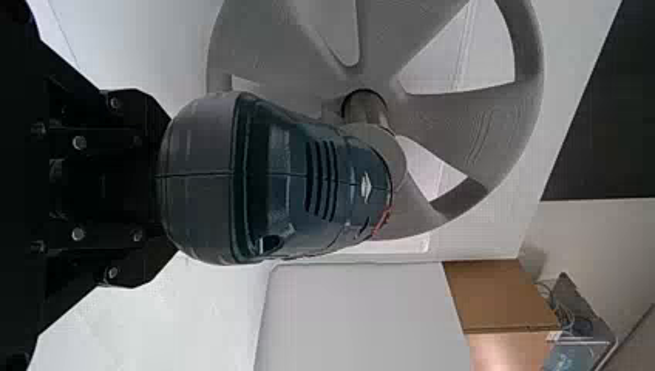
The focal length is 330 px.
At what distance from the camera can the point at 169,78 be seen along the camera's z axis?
0.352 metres

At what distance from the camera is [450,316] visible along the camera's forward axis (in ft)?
3.717

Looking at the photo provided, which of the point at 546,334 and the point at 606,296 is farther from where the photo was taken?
the point at 606,296

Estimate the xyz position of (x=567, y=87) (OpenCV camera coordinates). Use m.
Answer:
(0.673, -0.281, 0.923)

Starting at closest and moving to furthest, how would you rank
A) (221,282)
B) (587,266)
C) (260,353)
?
(221,282), (260,353), (587,266)

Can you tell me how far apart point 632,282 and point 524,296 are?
75.1 centimetres

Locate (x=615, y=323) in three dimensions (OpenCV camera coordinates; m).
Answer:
(1.475, 0.694, 1.689)

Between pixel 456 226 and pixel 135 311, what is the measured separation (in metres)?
1.047

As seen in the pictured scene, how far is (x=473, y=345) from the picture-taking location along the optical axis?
1117 mm

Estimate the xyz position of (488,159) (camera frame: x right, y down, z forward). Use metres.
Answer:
(0.140, -0.024, 0.287)

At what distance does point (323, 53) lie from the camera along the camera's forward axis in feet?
0.892

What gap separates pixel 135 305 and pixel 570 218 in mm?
1464

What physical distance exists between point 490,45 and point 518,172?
1.429 feet

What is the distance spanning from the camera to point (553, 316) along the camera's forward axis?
3.693ft

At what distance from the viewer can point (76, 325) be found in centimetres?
33.2

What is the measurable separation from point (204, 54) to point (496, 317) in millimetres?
1204

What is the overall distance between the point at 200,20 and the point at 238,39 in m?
0.087

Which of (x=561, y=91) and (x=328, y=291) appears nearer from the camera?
(x=561, y=91)

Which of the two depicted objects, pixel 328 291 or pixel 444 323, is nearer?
pixel 444 323

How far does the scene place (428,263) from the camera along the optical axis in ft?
4.224

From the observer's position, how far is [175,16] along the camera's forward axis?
1.053 feet

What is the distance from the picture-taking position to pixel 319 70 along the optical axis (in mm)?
281

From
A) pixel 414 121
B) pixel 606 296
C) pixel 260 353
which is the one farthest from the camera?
pixel 606 296
